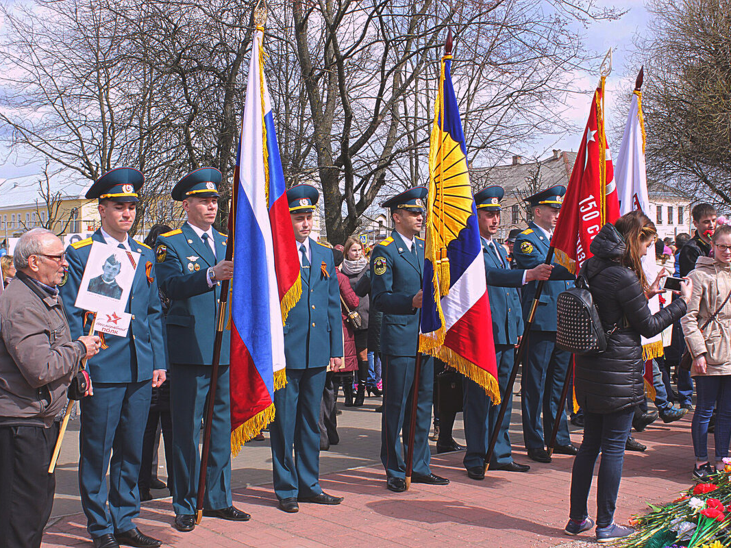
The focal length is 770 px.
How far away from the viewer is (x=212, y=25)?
11568mm

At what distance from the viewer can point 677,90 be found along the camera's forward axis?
69.9 ft

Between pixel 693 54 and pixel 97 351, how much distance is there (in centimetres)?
2087

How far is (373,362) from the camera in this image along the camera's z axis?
35.9 feet

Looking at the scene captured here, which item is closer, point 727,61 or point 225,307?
point 225,307

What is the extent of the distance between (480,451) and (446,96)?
2.88 metres

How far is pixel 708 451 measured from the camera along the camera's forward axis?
24.1ft

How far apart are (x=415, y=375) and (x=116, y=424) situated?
2.23 m

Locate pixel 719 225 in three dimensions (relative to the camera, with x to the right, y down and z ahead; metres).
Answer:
(3.25, -0.45, 7.17)

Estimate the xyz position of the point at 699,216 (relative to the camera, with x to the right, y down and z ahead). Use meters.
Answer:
(3.53, -0.61, 8.25)

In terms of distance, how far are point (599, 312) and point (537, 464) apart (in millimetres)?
2541

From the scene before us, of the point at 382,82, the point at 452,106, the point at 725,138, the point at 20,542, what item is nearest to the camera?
the point at 20,542

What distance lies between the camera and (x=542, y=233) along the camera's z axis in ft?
23.1

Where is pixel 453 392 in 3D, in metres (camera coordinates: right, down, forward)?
(0.82, 1.10, 7.19)

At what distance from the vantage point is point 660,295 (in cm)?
827

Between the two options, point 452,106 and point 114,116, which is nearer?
point 452,106

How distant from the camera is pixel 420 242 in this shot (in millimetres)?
6320

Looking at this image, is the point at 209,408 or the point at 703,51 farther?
the point at 703,51

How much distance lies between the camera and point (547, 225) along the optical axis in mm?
7071

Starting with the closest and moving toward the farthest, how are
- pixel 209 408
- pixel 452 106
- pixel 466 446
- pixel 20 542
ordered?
pixel 20 542, pixel 209 408, pixel 452 106, pixel 466 446

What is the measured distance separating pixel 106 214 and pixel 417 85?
536 inches

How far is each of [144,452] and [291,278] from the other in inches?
74.3

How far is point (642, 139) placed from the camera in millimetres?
7492
